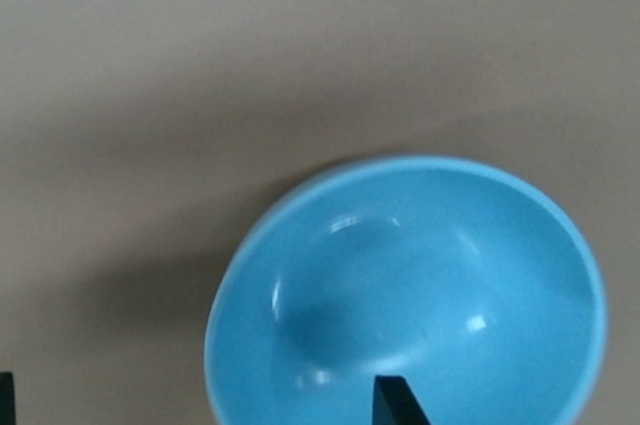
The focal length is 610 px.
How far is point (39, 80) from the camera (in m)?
0.221
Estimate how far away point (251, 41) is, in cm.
22.3
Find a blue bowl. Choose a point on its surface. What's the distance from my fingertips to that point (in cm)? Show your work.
Where the fingertips would meet: pixel (196, 388), depth: about 16.4 cm
Blue bowl: pixel (437, 271), depth: about 24.6 cm
Forward = object depth - fingertip depth = 24.6 - 16.4 = 8.2 cm
Right of the fingertips: about 9.3 cm
Down from the fingertips: about -1.7 cm
Straight-line distance = sqrt(forward^2 + right^2 + down^2) = sqrt(8.2^2 + 9.3^2 + (-1.7)^2) = 12.5 cm
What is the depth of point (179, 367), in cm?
26.0
